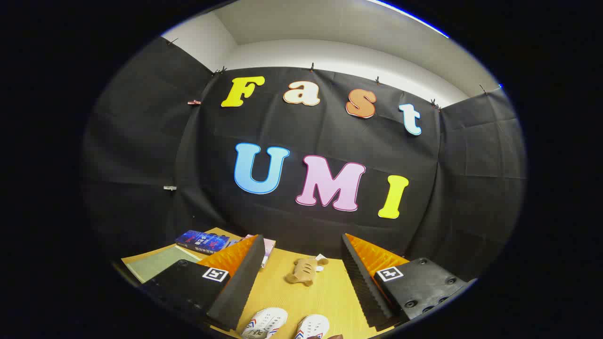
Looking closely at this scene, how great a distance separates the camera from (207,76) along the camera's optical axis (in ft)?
3.41

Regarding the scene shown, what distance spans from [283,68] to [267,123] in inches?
26.21

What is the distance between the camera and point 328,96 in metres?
0.95

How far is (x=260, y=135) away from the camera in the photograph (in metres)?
0.97

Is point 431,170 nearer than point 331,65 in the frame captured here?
Yes

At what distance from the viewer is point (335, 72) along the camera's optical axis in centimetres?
97.1

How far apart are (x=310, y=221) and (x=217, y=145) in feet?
2.95

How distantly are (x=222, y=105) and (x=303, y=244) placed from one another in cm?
135.9

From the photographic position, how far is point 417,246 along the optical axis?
786 mm

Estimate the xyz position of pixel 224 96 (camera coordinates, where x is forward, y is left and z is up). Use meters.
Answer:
(1.041, 0.702, 0.792)

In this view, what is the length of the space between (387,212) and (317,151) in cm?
64.0

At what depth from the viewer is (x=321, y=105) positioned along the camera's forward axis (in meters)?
0.95

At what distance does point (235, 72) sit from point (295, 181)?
52.86 inches

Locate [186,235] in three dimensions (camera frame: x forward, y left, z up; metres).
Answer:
(0.599, 0.651, -0.379)

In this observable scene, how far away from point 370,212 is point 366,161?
36.6 centimetres

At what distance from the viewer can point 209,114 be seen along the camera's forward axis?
1.03 meters

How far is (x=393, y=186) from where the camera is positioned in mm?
879

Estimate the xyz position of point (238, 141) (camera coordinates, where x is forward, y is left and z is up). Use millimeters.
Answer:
(988, 466, 278)

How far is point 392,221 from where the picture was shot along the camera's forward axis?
86.1 centimetres
